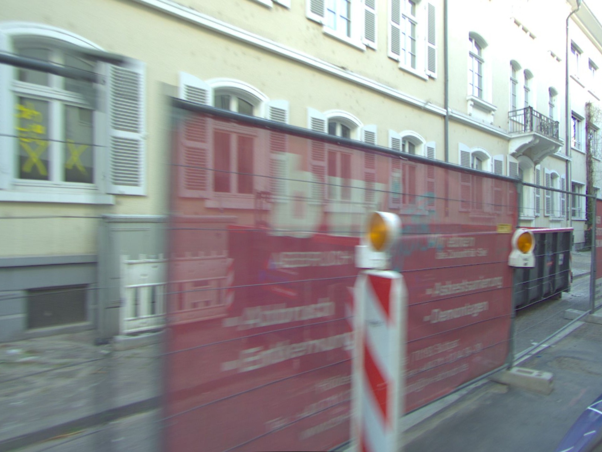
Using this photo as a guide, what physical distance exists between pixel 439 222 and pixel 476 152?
1210 cm

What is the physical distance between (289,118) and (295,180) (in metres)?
0.28

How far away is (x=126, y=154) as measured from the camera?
1409 millimetres

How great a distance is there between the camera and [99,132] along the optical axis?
18.4 ft

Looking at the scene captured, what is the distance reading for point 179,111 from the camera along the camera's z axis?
61.7 inches

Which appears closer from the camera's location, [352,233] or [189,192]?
[189,192]

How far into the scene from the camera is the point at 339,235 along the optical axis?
2.08 m

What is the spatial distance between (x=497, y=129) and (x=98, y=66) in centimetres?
1507

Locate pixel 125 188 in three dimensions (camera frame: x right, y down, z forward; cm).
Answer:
(-65, -13, 137)

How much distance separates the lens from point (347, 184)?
218 cm

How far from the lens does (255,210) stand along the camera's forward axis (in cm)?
167

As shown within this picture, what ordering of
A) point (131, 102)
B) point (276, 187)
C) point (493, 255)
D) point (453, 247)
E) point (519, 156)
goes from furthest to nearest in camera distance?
point (519, 156)
point (493, 255)
point (453, 247)
point (276, 187)
point (131, 102)

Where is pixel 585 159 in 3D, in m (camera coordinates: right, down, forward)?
(16.92, -3.79, 22.26)

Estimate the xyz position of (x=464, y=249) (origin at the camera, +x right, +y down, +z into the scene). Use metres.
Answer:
(1.34, 0.18, 3.08)

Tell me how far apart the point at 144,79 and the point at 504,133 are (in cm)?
1566

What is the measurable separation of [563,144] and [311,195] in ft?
71.8

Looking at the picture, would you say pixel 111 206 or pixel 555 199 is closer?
pixel 111 206

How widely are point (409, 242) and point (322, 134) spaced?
1.14m

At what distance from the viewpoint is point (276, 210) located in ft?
5.74

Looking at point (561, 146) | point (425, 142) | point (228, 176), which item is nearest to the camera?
point (228, 176)

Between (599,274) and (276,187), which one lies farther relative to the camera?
(599,274)

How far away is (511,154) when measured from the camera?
14.6 metres

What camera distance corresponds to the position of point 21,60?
3.87 feet
